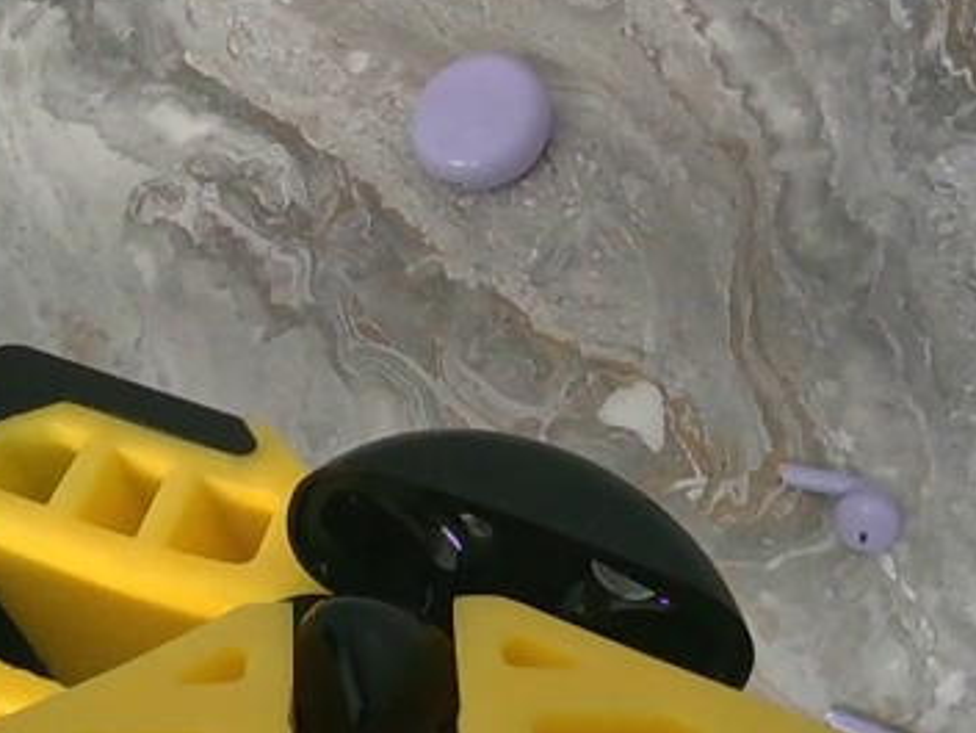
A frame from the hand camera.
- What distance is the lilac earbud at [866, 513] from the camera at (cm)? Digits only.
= 27.7
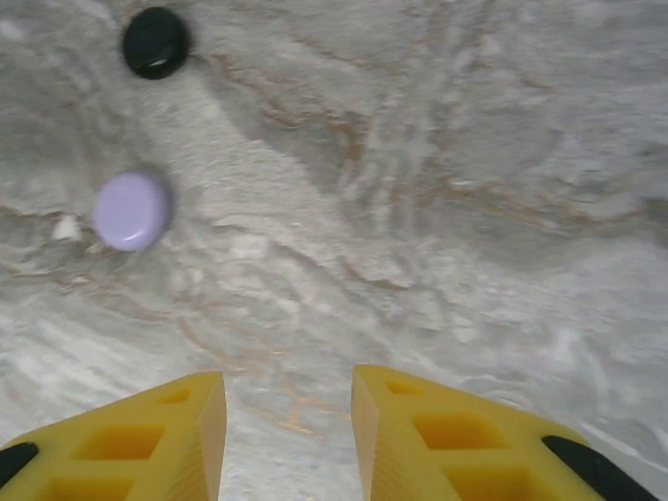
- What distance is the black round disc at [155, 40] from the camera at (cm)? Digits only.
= 30.6
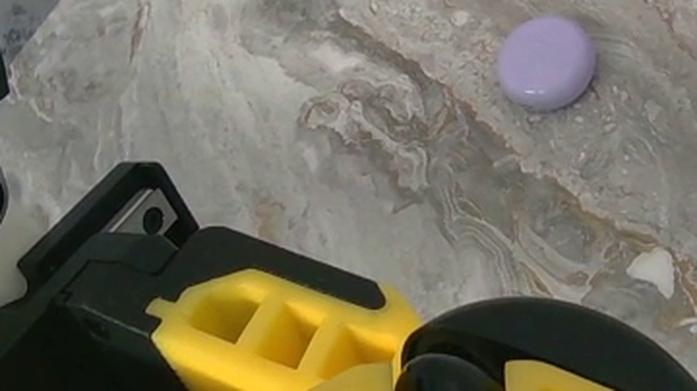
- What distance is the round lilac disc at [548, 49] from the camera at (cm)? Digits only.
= 37.2
